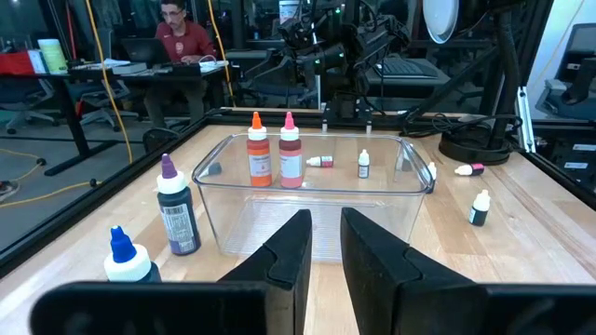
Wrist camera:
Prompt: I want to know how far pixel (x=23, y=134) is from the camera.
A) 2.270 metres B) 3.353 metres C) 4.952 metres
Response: B) 3.353 metres

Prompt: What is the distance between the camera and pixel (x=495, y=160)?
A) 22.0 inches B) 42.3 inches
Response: A) 22.0 inches

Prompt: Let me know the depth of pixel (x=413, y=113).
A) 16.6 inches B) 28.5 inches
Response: B) 28.5 inches

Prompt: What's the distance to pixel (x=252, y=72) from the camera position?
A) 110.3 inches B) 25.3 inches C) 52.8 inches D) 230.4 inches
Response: B) 25.3 inches

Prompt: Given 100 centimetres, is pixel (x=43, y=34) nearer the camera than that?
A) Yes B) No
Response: B) No

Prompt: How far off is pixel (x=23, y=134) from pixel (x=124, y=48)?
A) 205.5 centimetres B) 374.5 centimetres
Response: A) 205.5 centimetres

